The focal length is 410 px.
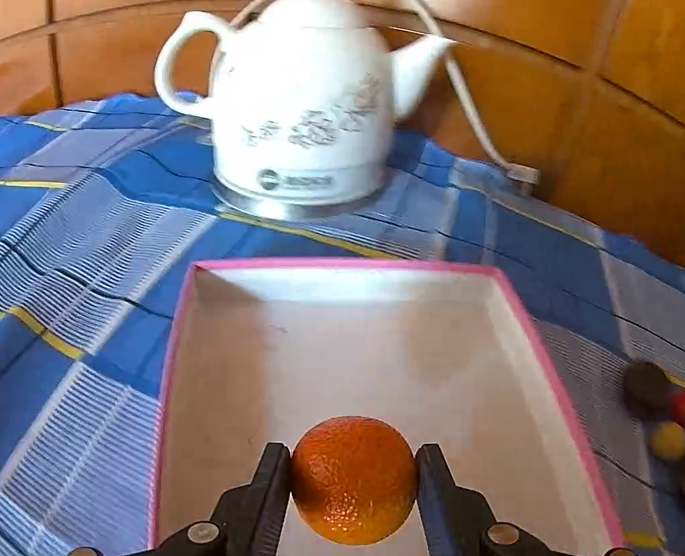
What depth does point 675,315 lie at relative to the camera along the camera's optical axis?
31.7 centimetres

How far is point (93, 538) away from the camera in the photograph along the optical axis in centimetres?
12.7

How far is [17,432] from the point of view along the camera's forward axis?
0.155 m

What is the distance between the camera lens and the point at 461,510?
79 millimetres

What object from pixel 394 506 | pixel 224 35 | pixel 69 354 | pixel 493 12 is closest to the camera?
pixel 394 506

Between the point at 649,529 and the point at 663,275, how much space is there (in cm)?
33.1

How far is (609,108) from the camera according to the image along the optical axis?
36.5cm

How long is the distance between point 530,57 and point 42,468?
528 millimetres

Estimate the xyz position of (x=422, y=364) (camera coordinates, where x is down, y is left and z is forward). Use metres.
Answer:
(0.047, -0.044, 0.222)

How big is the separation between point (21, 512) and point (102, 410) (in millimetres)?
71

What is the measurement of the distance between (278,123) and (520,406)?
23.8 centimetres

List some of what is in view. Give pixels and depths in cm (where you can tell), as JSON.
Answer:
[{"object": "pink-edged tray", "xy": [549, 379], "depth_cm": 19.1}, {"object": "blue checked cloth", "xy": [19, 308], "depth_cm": 20.4}, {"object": "wooden panel wall", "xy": [657, 47]}, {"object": "small orange fruit", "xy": [354, 479], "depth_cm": 9.9}, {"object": "white kettle", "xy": [304, 100], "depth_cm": 26.6}]

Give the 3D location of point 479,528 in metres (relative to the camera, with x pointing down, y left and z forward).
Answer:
(0.052, -0.030, 0.072)

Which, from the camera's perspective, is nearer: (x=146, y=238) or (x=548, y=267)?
(x=146, y=238)

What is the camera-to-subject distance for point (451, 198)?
1.243ft

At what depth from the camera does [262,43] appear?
25.9cm

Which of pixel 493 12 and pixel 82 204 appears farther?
pixel 493 12

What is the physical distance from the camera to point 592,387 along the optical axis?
232 mm
